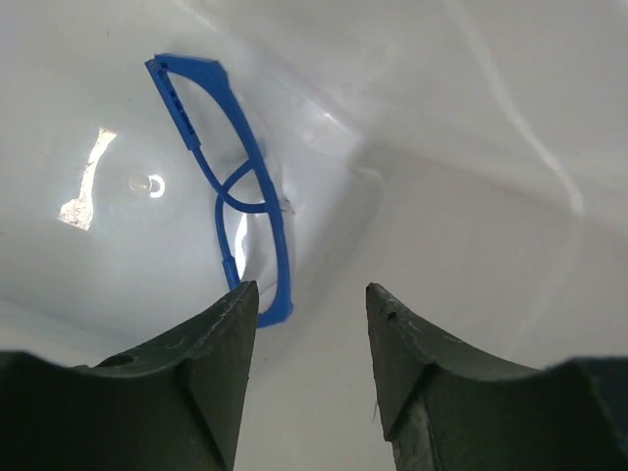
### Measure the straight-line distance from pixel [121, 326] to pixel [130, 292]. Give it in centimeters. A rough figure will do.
~2 cm.

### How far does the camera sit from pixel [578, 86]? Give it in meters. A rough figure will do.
~0.09 m.

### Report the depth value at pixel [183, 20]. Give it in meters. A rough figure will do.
~0.19 m.

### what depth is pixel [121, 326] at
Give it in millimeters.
~229 mm.

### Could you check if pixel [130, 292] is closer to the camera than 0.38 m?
Yes.

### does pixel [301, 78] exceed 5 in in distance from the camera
Yes.

